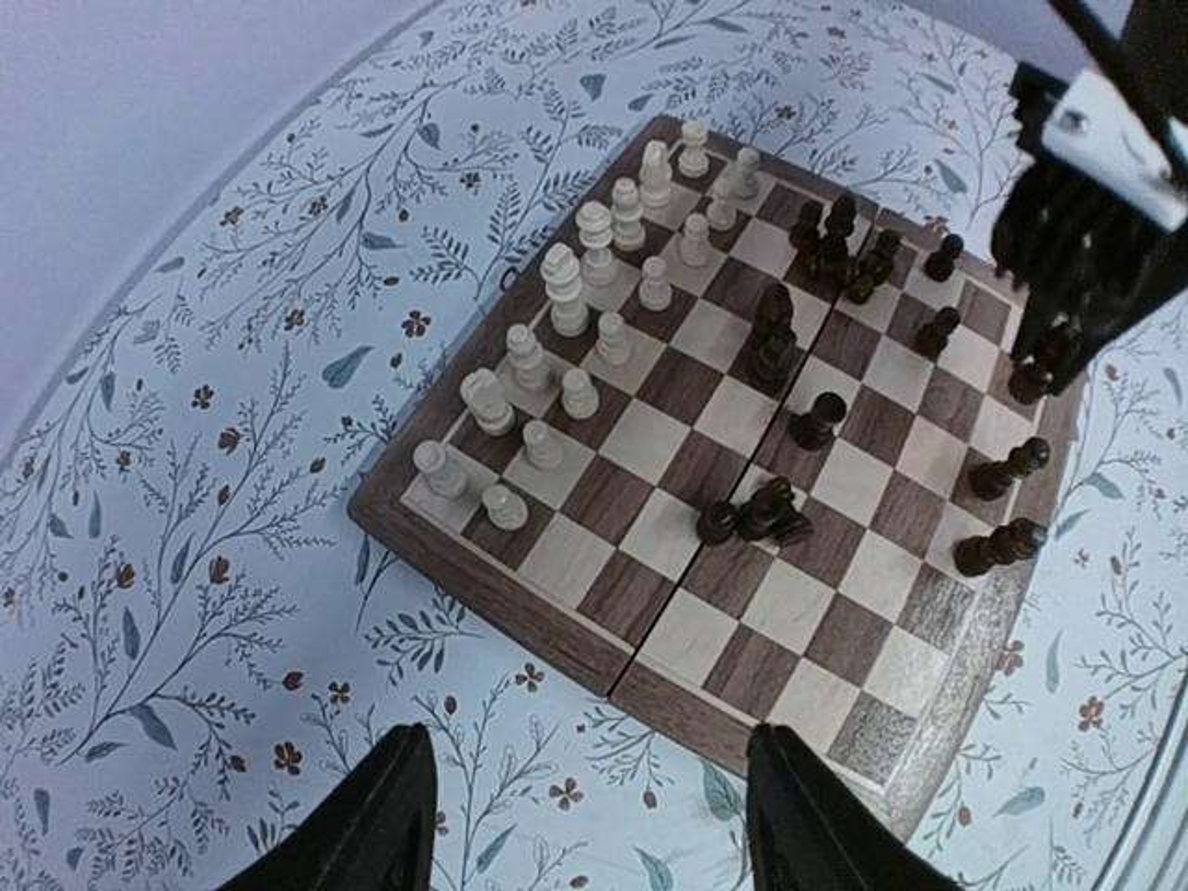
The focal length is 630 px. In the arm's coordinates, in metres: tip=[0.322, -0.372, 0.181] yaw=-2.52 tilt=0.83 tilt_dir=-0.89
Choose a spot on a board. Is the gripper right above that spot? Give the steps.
Board: at (847, 635)
Spot straight below the gripper: (617, 712)
Gap right in the image: about 0.094 m
Gap up in the image: about 0.025 m
Image right, in the arm's axes = (cos(yaw), sin(yaw)) = (cos(-2.52), sin(-2.52)) = (-0.813, -0.582)
Image up, in the arm's axes = (-sin(yaw), cos(yaw)) = (0.582, -0.813)
Move = gap right * image right + gap up * image up = 0.094 * (-0.813, -0.582) + 0.025 * (0.582, -0.813) = (-0.062, -0.075) m
Target = tip + move = (0.322, -0.372) + (-0.062, -0.075) = (0.260, -0.447) m
Length of the move = sqrt((-0.062)^2 + (-0.075)^2) = 0.097 m
Lined up (within 0.02 m)? 0.097 >= 0.02, so no
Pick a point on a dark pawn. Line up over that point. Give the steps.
Dark pawn: at (992, 481)
Spot straight below the gripper: (617, 712)
Gap right in the image: about 0.167 m
Gap up in the image: about 0.083 m
Image right, in the arm's axes = (cos(yaw), sin(yaw)) = (cos(-2.52), sin(-2.52)) = (-0.813, -0.582)
Image up, in the arm's axes = (-sin(yaw), cos(yaw)) = (0.582, -0.813)
Move = gap right * image right + gap up * image up = 0.167 * (-0.813, -0.582) + 0.083 * (0.582, -0.813) = (-0.087, -0.165) m
Target = tip + move = (0.322, -0.372) + (-0.087, -0.165) = (0.235, -0.537) m
Length of the move = sqrt((-0.087)^2 + (-0.165)^2) = 0.187 m
Already lined up (within 0.02 m)? 0.187 >= 0.02, so no
